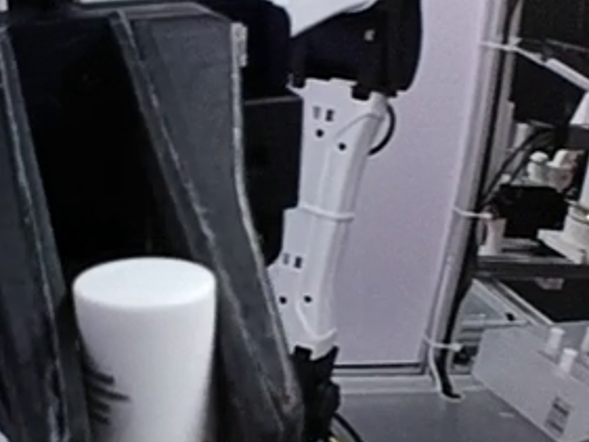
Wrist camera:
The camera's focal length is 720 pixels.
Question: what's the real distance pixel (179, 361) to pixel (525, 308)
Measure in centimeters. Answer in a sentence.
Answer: The 3D distance between pixel (179, 361) and pixel (525, 308) comes to 110.3 cm.

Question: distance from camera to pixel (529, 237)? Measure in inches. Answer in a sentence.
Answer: From the viewpoint of this photo, pixel (529, 237) is 53.7 in away.

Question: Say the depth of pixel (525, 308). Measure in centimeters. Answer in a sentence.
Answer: In camera coordinates, pixel (525, 308) has a depth of 110.0 cm.

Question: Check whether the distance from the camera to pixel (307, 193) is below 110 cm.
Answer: Yes

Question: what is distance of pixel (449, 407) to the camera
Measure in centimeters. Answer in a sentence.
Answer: The range from the camera to pixel (449, 407) is 76.2 cm.

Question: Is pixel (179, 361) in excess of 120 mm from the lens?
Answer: No

